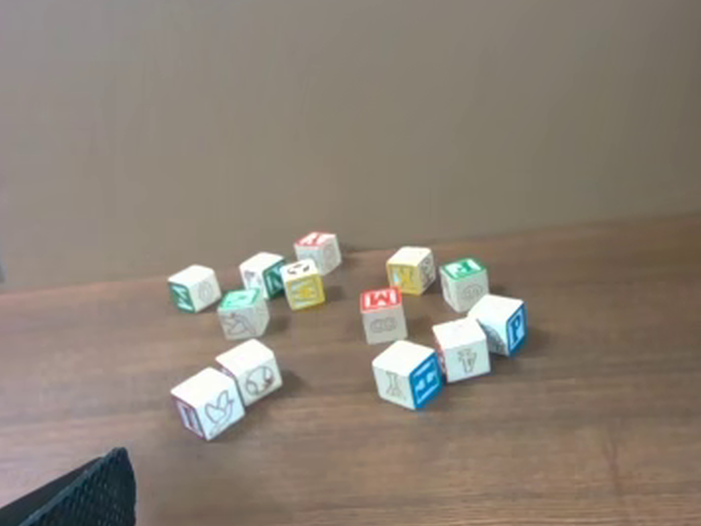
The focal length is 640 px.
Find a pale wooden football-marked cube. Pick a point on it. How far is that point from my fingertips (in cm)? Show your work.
Where the fingertips would meet: at (441, 490), depth ≈ 9.5 cm
Pale wooden football-marked cube: at (205, 394), depth ≈ 40.6 cm
Ahead = object depth - fingertip depth = 40.6 - 9.5 = 31.1 cm
Right of the fingertips ≈ -15.1 cm
Down from the fingertips ≈ 5.4 cm
Distance = √(ahead² + right² + down²) = √(31.1² + (-15.1)² + 5.4²) = 35.0 cm
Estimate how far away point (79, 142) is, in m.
0.607
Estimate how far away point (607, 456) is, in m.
0.350
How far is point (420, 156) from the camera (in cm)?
60.6
